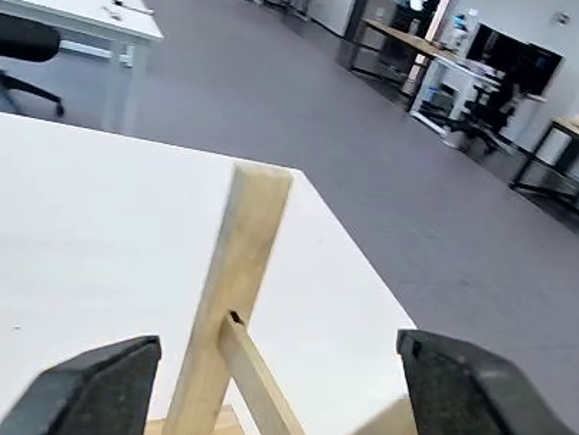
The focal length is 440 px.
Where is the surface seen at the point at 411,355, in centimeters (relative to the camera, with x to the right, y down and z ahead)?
(2.7, 3.0, 9.2)

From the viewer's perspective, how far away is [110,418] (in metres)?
0.072

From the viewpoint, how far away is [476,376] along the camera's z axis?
0.066 m

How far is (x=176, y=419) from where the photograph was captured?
270 millimetres

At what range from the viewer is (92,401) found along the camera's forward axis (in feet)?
0.217

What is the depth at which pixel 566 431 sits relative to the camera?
0.184 feet

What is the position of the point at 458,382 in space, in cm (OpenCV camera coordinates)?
(2.8, 2.7, 6.9)

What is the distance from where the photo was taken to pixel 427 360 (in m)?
0.083

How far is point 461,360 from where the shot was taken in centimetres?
7.2

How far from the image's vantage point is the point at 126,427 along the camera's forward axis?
0.078 metres

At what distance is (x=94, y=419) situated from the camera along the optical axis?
0.066 metres
